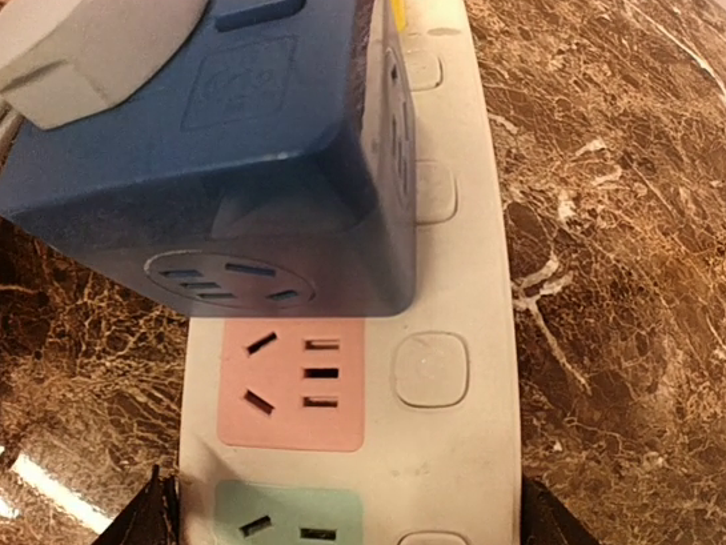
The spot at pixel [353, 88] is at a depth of 2 in.
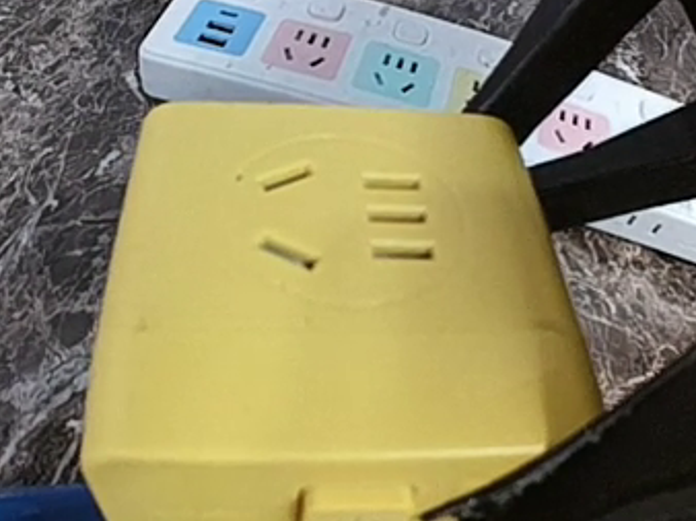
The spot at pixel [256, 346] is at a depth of 3 in.
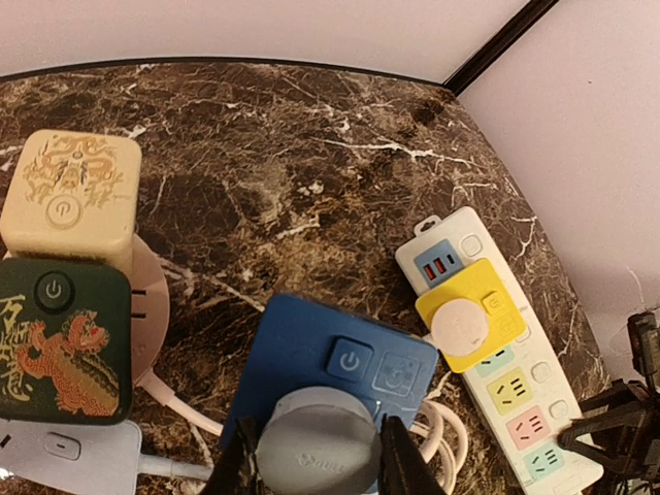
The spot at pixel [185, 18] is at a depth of 11 in.
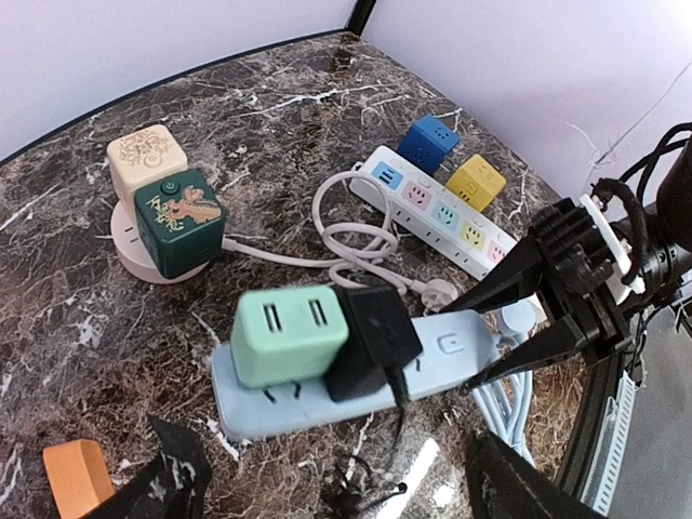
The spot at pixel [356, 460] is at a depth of 11 in.
